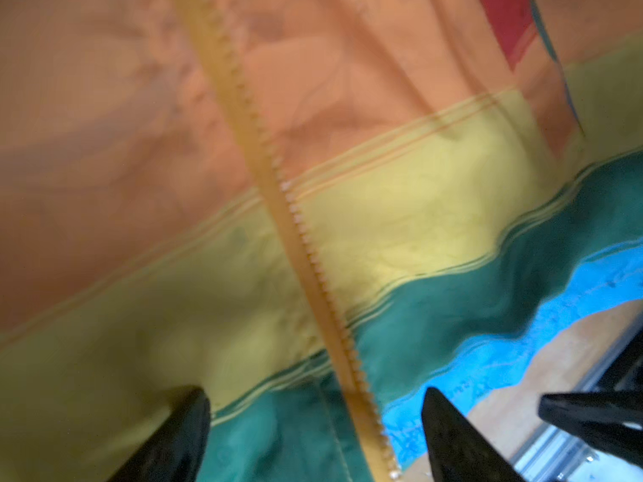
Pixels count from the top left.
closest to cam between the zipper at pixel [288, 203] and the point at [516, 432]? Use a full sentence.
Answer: Of the zipper at pixel [288, 203] and the point at [516, 432], the shallower in depth is the zipper at pixel [288, 203].
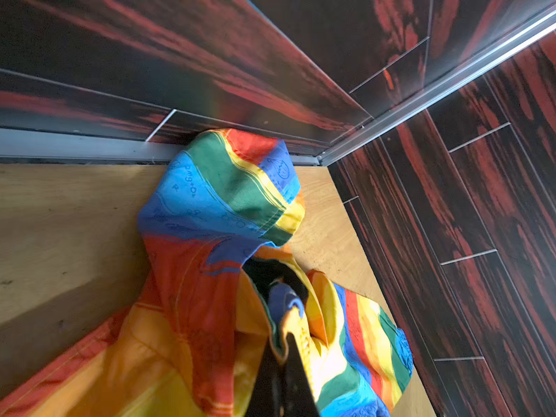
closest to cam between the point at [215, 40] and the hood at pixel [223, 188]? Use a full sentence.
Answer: Of the point at [215, 40] and the hood at pixel [223, 188], the shallower in depth is the point at [215, 40].
